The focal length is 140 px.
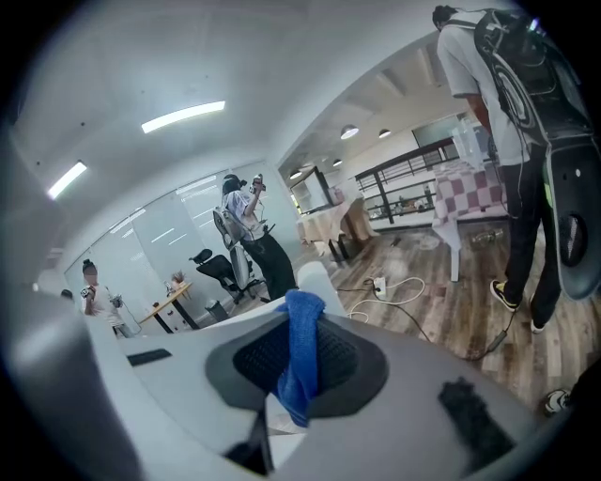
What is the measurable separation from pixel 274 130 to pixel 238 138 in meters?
0.897

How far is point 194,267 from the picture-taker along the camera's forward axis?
2.185 meters

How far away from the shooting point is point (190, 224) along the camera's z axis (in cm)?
218.6

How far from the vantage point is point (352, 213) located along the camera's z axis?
2027 mm

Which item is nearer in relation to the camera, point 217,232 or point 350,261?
point 350,261

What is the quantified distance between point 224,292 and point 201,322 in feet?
2.343

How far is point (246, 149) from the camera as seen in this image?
2.824 m

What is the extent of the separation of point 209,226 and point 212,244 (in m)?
0.343

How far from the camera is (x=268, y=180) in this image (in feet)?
10.119

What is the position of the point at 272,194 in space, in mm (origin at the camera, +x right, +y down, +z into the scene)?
(-689, -1082, 3133)

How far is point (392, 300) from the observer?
942 mm

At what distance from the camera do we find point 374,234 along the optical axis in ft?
6.827

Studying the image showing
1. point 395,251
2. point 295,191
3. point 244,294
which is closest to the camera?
point 395,251

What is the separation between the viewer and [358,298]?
3.795ft

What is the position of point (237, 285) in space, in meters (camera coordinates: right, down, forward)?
(-1.006, 0.667, 2.005)

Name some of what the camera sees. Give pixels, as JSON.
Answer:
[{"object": "cloth", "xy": [301, 353]}]

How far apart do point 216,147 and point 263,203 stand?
166.9 cm

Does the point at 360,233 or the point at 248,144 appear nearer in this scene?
the point at 360,233
